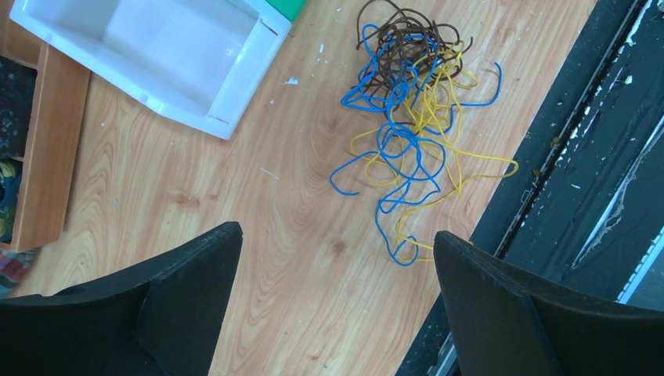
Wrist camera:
* **camera depth of the spot at pixel x=593, y=122:** 31.5 centimeters
* **the spot at pixel x=275, y=127 range from camera:** 33.9 centimeters
* **the spot at pixel x=593, y=122 distance from the spot at pixel x=205, y=349:** 36.9 centimeters
* **distance camera to the spot at pixel x=463, y=210:** 33.6 centimeters
* **camera range to the spot at pixel x=287, y=222:** 35.3 centimeters
